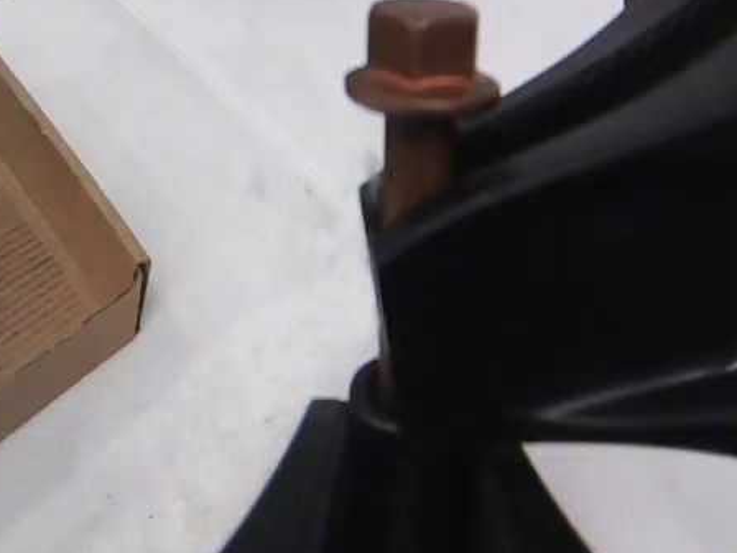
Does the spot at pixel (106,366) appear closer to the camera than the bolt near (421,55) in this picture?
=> no
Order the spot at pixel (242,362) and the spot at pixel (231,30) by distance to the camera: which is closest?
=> the spot at pixel (242,362)
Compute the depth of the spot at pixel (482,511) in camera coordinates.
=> around 9.4 cm
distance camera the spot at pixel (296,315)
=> around 35.4 cm
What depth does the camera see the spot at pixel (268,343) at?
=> around 34.3 cm
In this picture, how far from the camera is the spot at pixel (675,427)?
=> around 9.1 cm
